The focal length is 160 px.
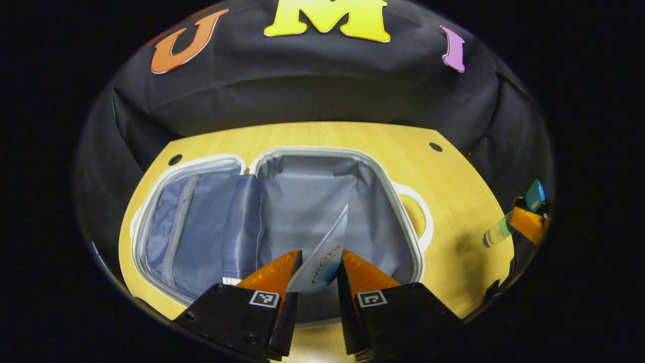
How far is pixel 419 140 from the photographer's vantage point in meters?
0.461

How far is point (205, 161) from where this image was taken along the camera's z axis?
24.0 centimetres

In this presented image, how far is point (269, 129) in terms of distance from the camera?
1.433 ft

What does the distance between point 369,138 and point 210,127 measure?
0.501m

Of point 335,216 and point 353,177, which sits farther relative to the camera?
point 353,177

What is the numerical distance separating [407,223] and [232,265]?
8.49 inches

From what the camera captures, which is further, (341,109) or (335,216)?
(341,109)

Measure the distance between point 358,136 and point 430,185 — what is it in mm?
250

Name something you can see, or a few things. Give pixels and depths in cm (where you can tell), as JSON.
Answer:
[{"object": "zipped mesh pocket", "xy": [176, 227]}, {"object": "bottle", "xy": [504, 229]}, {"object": "flat white skin care tube", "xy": [324, 254]}, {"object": "white suitcase", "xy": [201, 164], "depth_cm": 23.8}, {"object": "wooden table", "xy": [454, 201], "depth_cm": 29.3}]

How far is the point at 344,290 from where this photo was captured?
80 mm

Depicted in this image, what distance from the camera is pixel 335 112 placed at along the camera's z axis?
1.464 ft

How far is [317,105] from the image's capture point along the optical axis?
418 millimetres

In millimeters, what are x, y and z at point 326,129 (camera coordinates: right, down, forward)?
(14, -181, 450)

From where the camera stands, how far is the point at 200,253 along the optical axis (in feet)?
0.496

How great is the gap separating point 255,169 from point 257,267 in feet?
0.525

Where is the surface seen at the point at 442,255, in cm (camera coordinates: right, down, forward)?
(22.5, 15.2, 20.5)

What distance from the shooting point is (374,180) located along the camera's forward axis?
264 millimetres

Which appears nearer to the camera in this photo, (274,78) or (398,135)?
(274,78)
